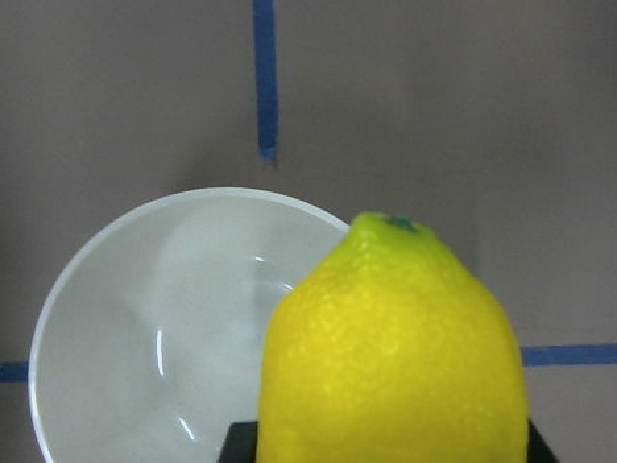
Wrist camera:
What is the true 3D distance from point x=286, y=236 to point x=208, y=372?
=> 7.8 centimeters.
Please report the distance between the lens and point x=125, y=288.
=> 26.3 centimeters.
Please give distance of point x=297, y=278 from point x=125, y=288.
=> 7.5 centimeters.
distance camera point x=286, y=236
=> 26.8 centimeters.
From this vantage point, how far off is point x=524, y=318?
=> 29.1 centimeters.
